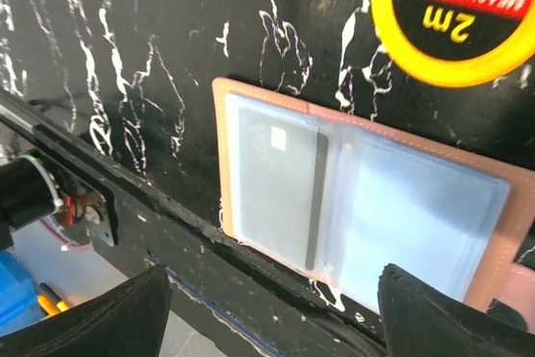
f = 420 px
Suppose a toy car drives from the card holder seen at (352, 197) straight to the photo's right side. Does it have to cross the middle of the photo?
no
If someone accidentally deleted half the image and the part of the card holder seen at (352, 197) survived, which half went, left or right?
left
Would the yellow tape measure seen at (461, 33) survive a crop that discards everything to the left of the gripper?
yes
